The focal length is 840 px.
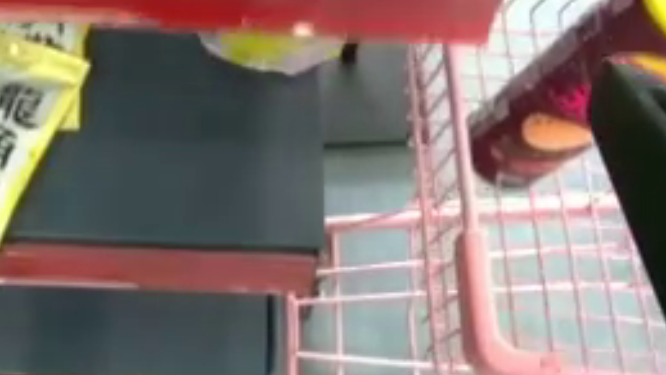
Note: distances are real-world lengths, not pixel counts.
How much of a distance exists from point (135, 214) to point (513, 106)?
0.962 ft

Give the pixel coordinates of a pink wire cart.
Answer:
[420, 219]

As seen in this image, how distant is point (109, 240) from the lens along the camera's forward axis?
638 mm

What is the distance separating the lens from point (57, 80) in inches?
25.61

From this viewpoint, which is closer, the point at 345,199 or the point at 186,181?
the point at 186,181

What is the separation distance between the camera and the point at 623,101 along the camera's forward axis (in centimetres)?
12.4

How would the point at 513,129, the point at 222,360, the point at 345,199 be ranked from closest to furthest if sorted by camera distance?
the point at 513,129, the point at 222,360, the point at 345,199

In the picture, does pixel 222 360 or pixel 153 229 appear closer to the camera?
pixel 153 229

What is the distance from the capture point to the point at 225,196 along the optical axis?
0.670 meters

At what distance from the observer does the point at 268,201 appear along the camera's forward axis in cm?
67.7

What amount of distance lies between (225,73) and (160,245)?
0.161 m

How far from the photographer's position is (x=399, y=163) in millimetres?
1299

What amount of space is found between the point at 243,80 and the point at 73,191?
6.72 inches

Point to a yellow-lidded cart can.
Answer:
(569,86)

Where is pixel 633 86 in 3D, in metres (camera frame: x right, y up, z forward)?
(0.040, 0.014, 0.123)

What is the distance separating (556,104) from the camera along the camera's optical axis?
20.38 inches

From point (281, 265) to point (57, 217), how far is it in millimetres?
179

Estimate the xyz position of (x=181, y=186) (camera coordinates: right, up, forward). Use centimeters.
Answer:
(-12.3, 0.0, 66.6)

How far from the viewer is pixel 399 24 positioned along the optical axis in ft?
1.020
